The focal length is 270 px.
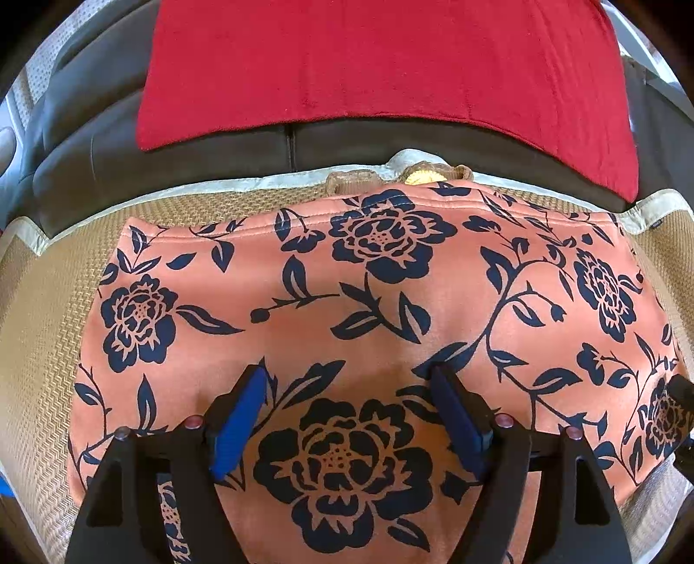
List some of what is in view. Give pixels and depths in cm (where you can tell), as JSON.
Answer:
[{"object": "woven mat", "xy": [38, 346]}, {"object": "dark grey sofa seat", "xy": [217, 156], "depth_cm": 30.8}, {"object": "red cloth", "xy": [381, 64]}, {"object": "yellow button", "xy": [421, 175], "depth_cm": 18.9}]

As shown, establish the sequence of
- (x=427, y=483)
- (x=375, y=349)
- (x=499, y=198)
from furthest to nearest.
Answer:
(x=499, y=198) > (x=375, y=349) > (x=427, y=483)

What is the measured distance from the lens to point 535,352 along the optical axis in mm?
109

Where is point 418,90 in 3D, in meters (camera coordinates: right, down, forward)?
(0.093, -0.260, 0.255)

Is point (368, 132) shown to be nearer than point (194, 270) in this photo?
No

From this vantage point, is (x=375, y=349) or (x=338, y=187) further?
(x=338, y=187)

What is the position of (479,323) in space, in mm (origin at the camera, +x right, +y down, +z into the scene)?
(66, 14, 120)

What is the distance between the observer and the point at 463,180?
0.176 meters

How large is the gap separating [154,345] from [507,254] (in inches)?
8.59

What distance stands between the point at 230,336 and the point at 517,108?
433 mm

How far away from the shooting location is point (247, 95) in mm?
257

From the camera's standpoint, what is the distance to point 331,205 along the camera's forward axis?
0.181 meters

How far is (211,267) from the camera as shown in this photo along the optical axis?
0.162 m

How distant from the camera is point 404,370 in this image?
0.115 meters

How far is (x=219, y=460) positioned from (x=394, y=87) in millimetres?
379

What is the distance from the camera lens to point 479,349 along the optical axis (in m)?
0.114

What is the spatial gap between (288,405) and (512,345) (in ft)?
0.367

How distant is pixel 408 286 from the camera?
0.135 meters
